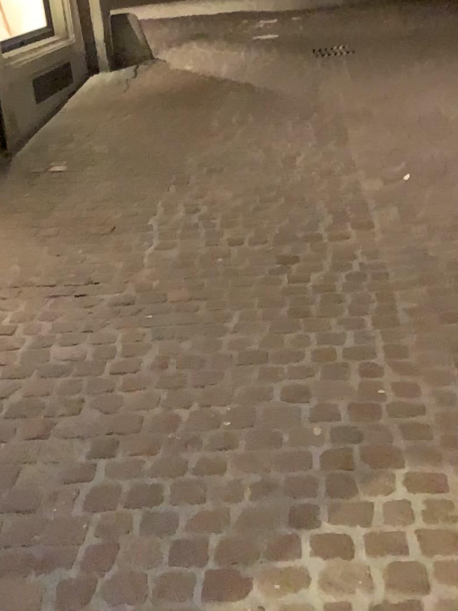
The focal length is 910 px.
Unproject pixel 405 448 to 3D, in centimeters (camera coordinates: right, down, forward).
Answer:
(45, 37, 236)

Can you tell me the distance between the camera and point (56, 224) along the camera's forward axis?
417cm

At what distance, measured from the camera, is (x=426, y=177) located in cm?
434

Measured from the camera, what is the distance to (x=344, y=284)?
10.9 feet

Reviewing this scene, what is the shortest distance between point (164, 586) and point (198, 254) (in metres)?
1.89

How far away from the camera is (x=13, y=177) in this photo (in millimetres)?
4930

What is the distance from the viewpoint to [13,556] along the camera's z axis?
7.00 ft

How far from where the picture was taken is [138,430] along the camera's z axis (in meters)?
2.55

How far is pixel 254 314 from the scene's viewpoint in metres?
3.16

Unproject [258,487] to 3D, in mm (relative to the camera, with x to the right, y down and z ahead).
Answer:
(74, 443, 2272)

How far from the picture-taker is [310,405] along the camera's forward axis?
2594 millimetres

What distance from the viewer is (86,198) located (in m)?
4.48

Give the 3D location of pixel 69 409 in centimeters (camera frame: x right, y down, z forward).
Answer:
(-46, 30, 269)
